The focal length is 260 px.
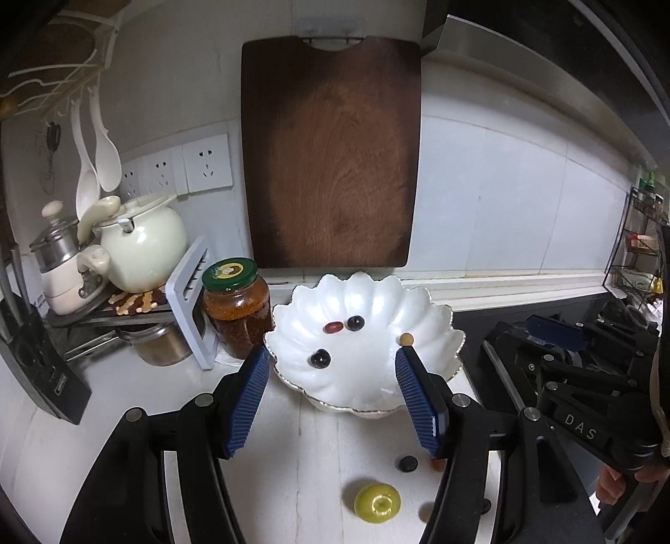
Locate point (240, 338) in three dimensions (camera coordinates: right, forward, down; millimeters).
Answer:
(-134, 355, 80)

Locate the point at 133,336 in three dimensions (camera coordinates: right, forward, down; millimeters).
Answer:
(-303, 302, 80)

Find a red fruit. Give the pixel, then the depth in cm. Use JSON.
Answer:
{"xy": [334, 327], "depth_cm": 42.8}

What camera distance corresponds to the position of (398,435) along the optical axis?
28.0 cm

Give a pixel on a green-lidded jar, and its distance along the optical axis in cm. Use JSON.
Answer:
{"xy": [237, 306], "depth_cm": 33.1}

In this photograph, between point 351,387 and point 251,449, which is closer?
point 251,449

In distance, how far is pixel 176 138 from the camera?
0.327 m

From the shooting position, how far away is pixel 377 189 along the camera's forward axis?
1.231 ft

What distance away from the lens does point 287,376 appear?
0.300 metres

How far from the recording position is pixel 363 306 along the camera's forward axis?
0.472 meters

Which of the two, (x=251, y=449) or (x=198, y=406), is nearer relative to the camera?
(x=198, y=406)

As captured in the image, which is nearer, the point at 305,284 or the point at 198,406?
the point at 198,406

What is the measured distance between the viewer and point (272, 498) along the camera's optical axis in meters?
0.210

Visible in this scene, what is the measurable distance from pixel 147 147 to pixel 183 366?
1.304 ft

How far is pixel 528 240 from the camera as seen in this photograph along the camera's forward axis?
0.463 meters

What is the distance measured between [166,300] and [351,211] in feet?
1.019

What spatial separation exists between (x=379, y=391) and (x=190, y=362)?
315 millimetres

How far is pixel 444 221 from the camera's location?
0.439 meters

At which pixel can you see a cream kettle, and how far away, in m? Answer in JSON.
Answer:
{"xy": [140, 243], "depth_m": 0.281}

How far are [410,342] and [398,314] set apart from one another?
71 mm

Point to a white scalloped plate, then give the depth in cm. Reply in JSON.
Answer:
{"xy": [423, 310], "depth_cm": 42.5}

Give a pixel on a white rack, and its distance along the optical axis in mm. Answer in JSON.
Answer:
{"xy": [189, 310], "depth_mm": 308}

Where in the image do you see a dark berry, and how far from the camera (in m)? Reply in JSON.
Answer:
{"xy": [407, 463], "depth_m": 0.237}
